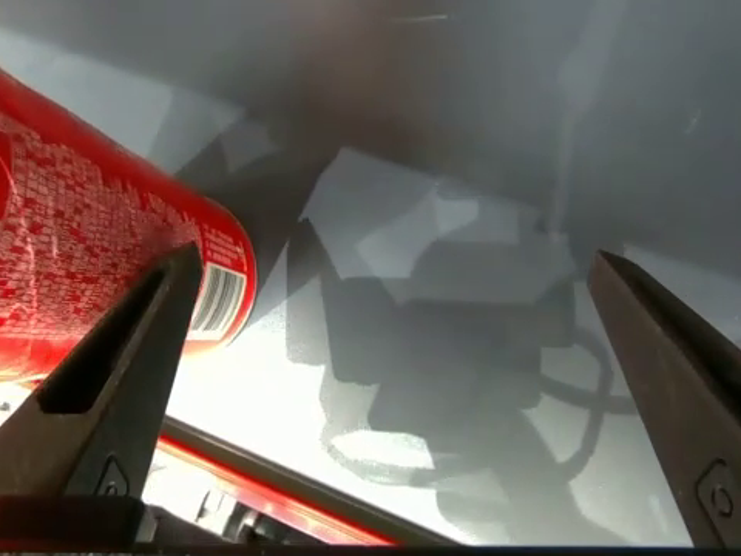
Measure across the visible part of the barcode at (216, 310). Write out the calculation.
True span ≈ 2.4 cm
Opposite edges: (210, 338), (227, 269)
Span in pixels = √((227 - 210)² + (338 - 269)²) = 71 px
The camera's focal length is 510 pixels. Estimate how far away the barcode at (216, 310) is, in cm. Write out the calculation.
Depth = focal length · true span / span in pixels = 510 · 2.4 / 71 = 17.2 cm
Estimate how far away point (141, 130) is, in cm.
21.8
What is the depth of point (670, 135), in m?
0.19
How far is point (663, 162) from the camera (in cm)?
19.2
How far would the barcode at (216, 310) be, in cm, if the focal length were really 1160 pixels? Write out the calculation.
Depth = focal length · true span / span in pixels = 1160 · 2.4 / 71 = 39.2 cm
